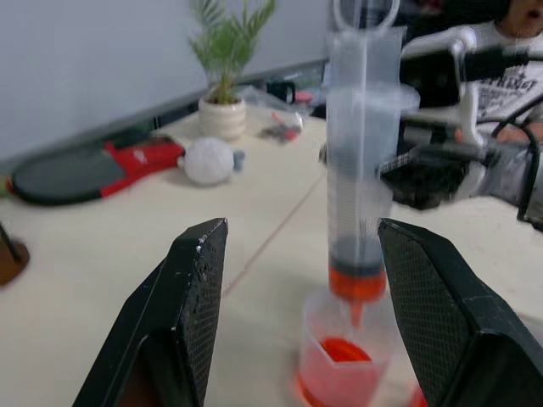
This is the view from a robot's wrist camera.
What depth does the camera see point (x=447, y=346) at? 6.4 cm
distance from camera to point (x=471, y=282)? 6.5 cm
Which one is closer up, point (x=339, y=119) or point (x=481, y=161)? point (x=339, y=119)
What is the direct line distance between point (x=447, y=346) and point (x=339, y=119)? 12.5 cm
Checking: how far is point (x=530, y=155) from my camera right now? 26.2 cm
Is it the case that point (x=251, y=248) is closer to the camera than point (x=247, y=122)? yes
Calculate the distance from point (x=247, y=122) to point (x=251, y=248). 38.4 cm
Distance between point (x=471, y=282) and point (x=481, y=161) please 16.1 cm
